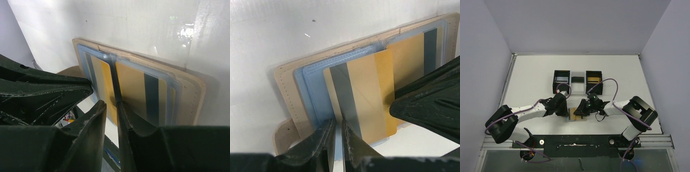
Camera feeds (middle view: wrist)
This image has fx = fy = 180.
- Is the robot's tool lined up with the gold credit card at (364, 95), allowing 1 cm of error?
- No.
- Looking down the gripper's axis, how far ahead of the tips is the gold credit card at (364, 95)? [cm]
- The gold credit card at (364, 95) is 1.5 cm ahead.
